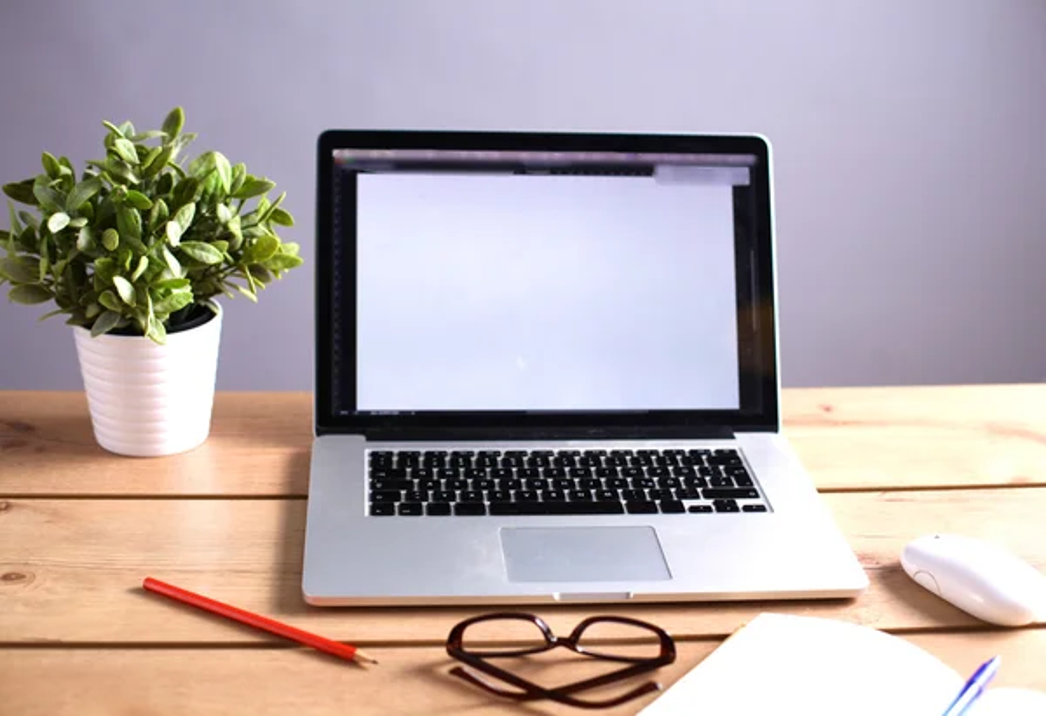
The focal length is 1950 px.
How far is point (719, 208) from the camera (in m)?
1.485
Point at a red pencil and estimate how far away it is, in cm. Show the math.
Location: (257, 621)
Edge pixels: (142, 582), (377, 662)
Span in pixels = sqrt((377 - 142)^2 + (662 - 582)^2) = 248 px
Actual span ≈ 15.5 cm
Distance = focal length * actual span / span in pixels = 1950 * 15.5 / 248 = 121.9 cm
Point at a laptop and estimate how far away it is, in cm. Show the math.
Location: (553, 377)
Edge pixels: (318, 199), (851, 596)
Span in pixels = sqrt((851 - 318)^2 + (596 - 199)^2) = 665 px
Actual span ≈ 49.8 cm
Distance = focal length * actual span / span in pixels = 1950 * 49.8 / 665 = 146.0 cm
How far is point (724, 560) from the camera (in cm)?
130.1
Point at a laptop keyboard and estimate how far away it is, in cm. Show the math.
Location: (560, 481)
Edge pixels: (368, 485), (752, 481)
Span in pixels = sqrt((752 - 368)^2 + (485 - 481)^2) = 384 px
Actual span ≈ 27.3 cm
Distance = focal length * actual span / span in pixels = 1950 * 27.3 / 384 = 138.6 cm
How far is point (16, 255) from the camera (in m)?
1.376
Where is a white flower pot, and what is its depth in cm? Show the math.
Location: (150, 389)
Edge pixels: (88, 403), (215, 375)
Span in pixels = sqrt((215 - 88)^2 + (403 - 375)^2) = 130 px
Actual span ≈ 9.4 cm
Distance = focal length * actual span / span in pixels = 1950 * 9.4 / 130 = 141.0 cm
